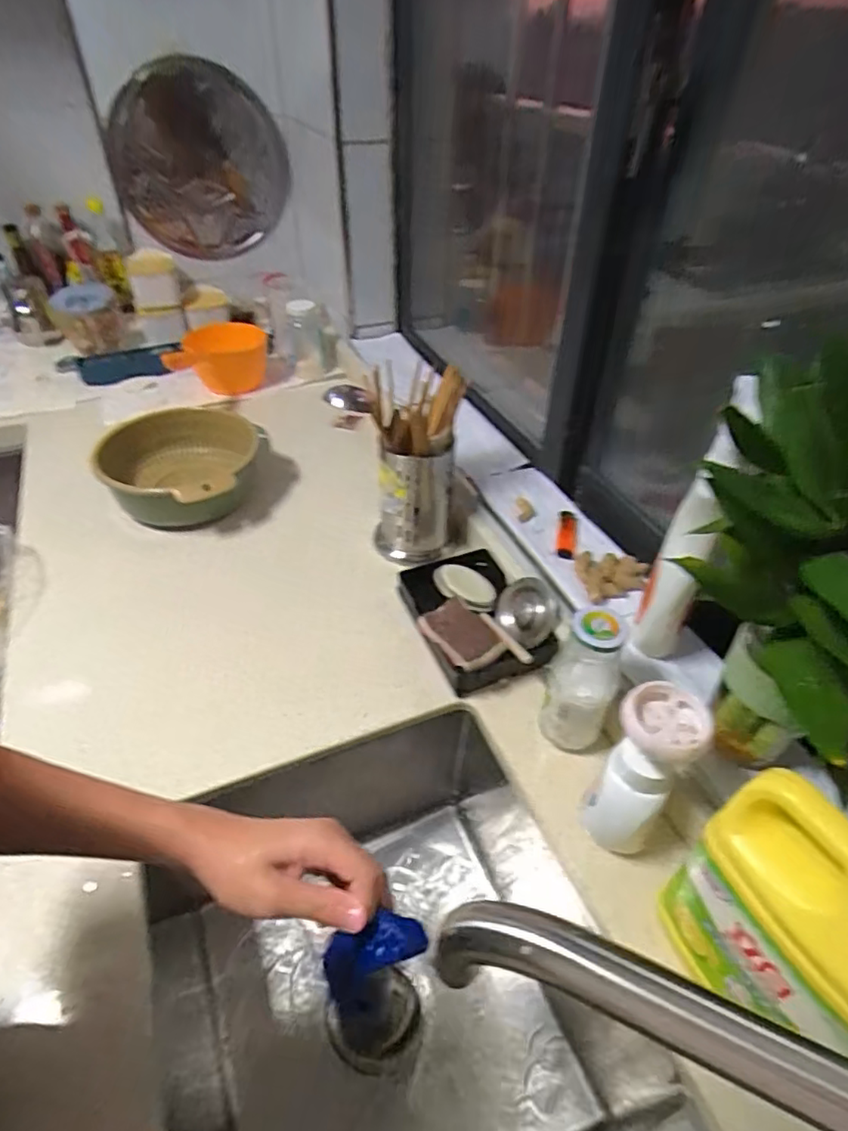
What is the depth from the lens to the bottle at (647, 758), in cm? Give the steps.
Edges: (690, 692), (593, 841)
Real size across the line of sight ~ 15.3 cm
Size in the image = sqrt((690 - 593)**2 + (841 - 692)**2) = 178 px
Focal length ~ 600 px
Distance = focal length * real size / size in the image = 600 * 15.3 / 178 = 51.6 cm
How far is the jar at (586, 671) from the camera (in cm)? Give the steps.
Edges: (610, 611), (557, 748)
Real size across the line of sight ~ 14.5 cm
Size in the image = sqrt((610 - 557)**2 + (748 - 611)**2) = 147 px
Distance = focal length * real size / size in the image = 600 * 14.5 / 147 = 59.2 cm
